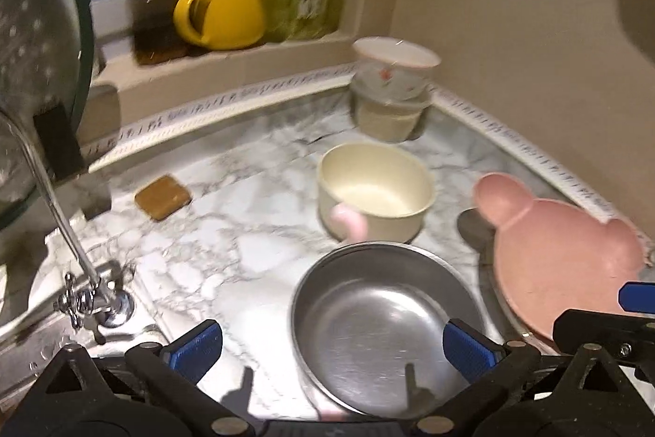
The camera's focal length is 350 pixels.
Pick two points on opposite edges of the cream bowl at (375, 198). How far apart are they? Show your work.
Physical size: about 11.1 cm
Edge pixels: (317, 192), (436, 192)
Apparent size = 436 - 317 = 119 px
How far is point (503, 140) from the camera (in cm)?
41.8
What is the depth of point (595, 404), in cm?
5.4
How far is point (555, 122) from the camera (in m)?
0.36
